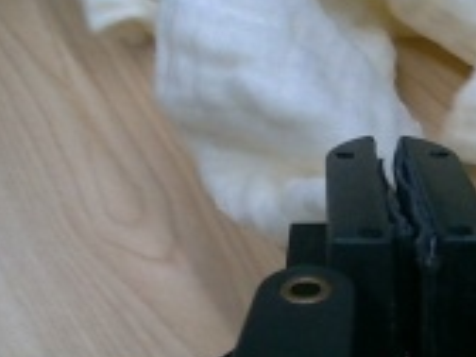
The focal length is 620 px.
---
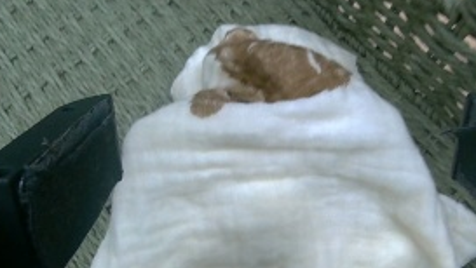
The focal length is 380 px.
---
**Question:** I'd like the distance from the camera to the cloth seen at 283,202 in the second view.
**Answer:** I'd estimate 13.9 cm.

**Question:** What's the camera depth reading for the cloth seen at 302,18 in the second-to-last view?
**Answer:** Approximately 13.2 cm.

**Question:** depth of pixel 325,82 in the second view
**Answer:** About 13.8 cm from the camera.

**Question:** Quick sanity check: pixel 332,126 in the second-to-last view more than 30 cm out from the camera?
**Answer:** Nope.

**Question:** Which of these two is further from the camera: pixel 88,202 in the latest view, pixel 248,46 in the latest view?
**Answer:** It would be pixel 248,46 in the latest view.

